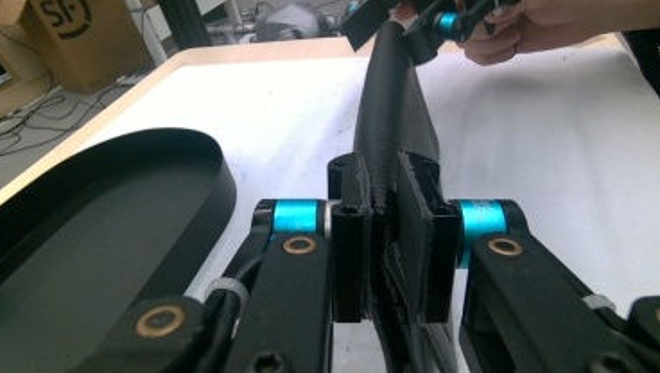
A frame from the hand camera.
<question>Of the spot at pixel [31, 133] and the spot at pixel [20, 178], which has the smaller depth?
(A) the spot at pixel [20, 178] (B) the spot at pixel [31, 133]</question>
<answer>A</answer>
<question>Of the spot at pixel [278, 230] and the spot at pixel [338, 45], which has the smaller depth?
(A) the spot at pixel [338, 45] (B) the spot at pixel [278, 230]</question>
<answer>B</answer>
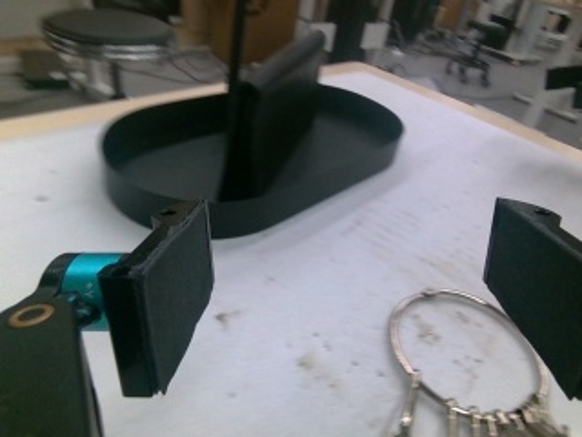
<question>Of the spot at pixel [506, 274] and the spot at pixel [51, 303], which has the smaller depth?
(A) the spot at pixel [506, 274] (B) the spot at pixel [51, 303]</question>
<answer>B</answer>
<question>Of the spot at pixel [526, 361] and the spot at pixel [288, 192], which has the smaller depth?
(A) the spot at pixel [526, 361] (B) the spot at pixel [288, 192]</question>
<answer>A</answer>
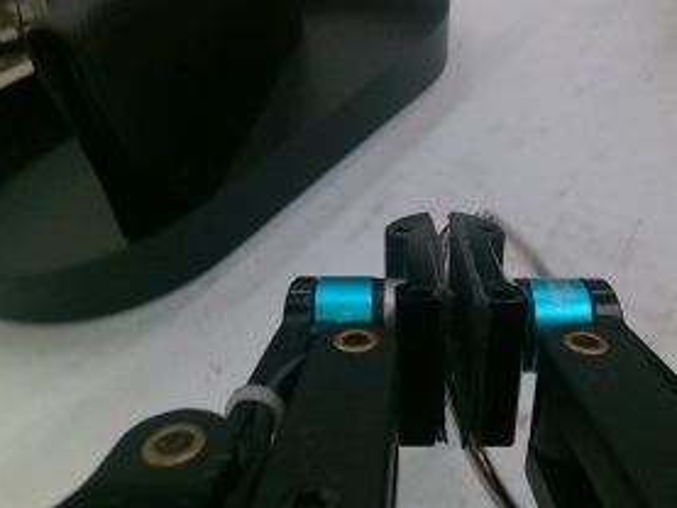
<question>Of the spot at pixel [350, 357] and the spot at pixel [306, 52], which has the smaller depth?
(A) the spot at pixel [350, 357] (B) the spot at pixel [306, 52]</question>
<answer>A</answer>
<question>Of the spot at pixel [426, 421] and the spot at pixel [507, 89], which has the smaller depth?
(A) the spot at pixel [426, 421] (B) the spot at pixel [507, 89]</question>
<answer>A</answer>
